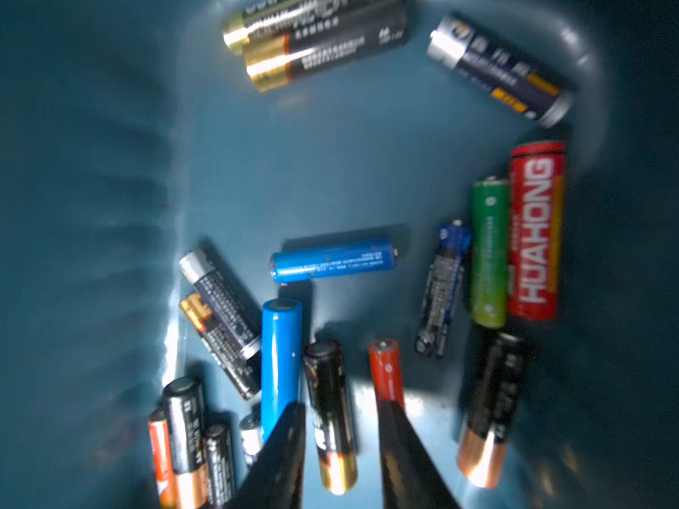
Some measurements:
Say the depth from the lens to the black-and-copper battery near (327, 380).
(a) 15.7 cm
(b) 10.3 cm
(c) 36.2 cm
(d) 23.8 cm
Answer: b
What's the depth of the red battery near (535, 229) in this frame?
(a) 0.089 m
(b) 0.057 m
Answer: a
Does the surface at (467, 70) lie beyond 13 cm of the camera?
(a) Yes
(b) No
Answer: b
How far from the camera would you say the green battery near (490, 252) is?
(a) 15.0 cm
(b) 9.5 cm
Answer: b
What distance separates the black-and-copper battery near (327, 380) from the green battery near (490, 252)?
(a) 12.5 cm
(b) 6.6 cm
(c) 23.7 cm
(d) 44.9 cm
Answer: b
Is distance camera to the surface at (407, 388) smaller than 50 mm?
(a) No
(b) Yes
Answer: a
